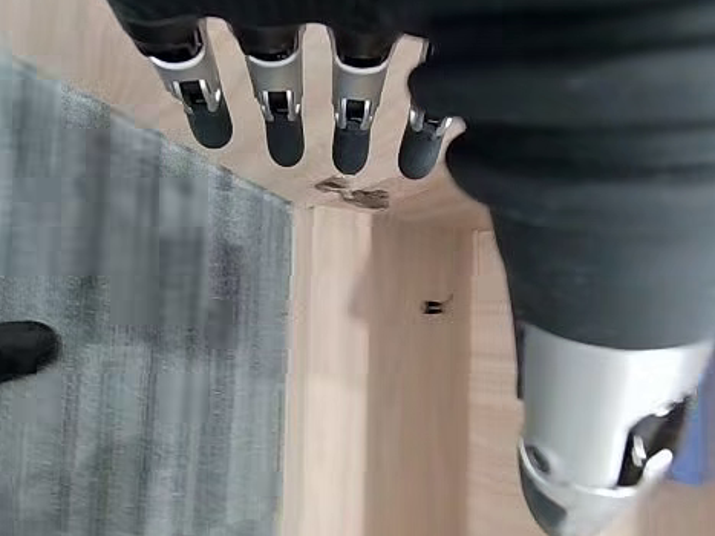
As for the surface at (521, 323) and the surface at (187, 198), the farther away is the surface at (187, 198).
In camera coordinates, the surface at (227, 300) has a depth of 68.5 centimetres.
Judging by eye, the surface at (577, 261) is 6.1 centimetres from the camera.
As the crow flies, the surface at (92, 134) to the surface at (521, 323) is 65.3 centimetres.
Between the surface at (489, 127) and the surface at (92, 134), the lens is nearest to the surface at (489, 127).
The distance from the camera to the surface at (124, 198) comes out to 60.6 centimetres.
